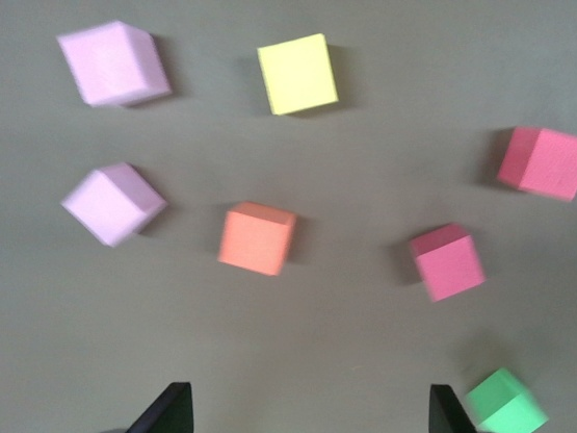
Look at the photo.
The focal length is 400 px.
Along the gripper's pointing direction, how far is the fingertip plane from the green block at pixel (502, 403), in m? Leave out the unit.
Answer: 0.336
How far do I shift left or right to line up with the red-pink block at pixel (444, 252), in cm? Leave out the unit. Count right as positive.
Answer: 12.9
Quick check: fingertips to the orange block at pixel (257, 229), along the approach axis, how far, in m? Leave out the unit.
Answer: 0.274
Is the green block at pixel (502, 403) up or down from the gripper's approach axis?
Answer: down
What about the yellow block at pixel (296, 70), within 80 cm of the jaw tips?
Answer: yes
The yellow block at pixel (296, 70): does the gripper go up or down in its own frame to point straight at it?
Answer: up
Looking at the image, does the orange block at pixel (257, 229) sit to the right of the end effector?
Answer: no
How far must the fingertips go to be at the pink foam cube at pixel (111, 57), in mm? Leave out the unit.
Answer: 388
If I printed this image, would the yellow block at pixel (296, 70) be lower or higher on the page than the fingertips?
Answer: higher
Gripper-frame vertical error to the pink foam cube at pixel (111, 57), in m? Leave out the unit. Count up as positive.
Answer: 0.230
